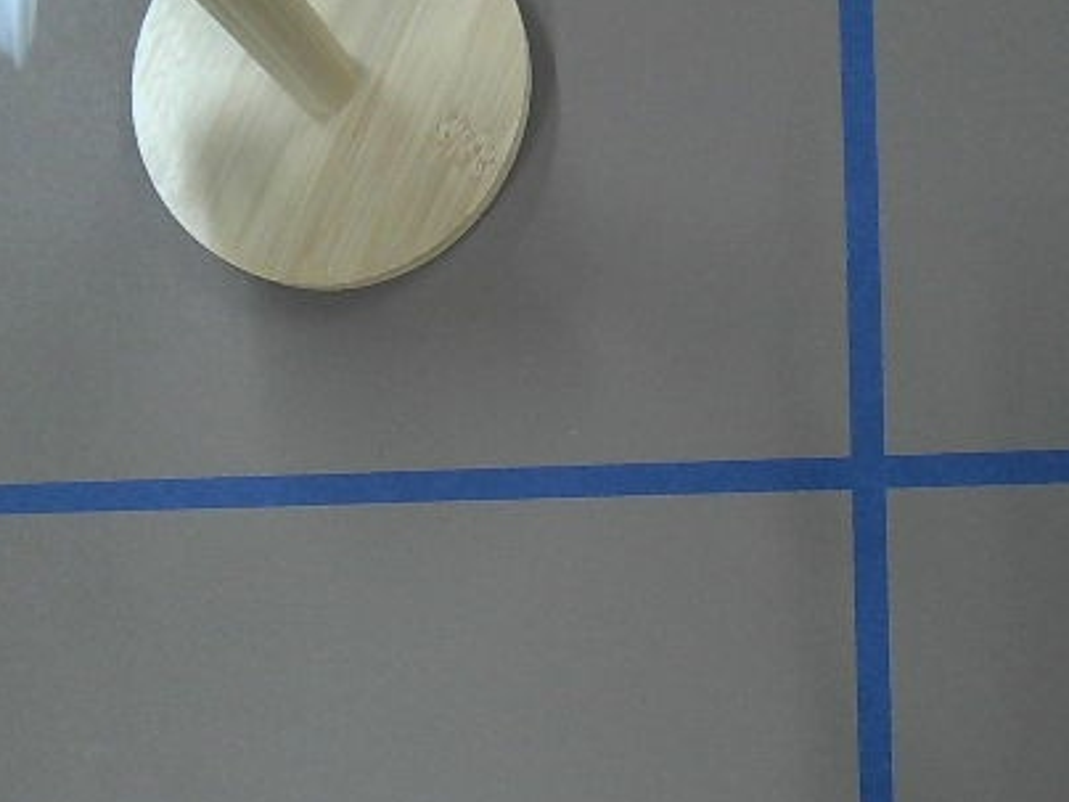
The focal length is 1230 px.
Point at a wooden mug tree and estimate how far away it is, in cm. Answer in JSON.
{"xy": [332, 51], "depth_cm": 35.5}
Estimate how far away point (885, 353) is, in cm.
37.0
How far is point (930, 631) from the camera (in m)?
0.37
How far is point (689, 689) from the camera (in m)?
0.38
